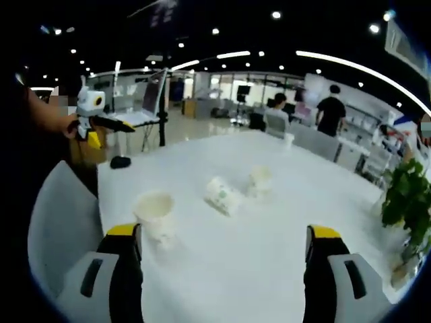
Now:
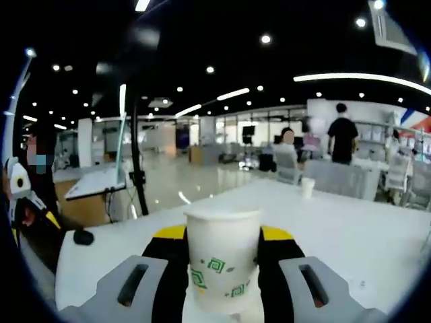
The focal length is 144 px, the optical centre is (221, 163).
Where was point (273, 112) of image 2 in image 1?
[270, 77]
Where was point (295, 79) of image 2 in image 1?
[297, 52]
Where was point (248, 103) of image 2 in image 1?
[247, 64]
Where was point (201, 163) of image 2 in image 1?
[194, 115]
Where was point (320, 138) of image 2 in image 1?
[310, 110]
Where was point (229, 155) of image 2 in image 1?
[221, 110]
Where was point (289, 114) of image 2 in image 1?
[286, 82]
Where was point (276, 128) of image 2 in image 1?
[271, 91]
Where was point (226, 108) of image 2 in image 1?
[224, 66]
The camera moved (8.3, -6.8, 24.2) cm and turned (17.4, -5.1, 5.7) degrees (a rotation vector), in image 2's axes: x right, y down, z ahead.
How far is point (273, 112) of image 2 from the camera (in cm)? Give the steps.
Match in image 1: (270, 77)
Lens distortion: too large to triangulate
Estimated depth ≈ 599.8 cm
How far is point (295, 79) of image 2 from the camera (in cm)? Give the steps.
Match in image 1: (297, 52)
Lens distortion: too large to triangulate
Estimated depth ≈ 293.2 cm
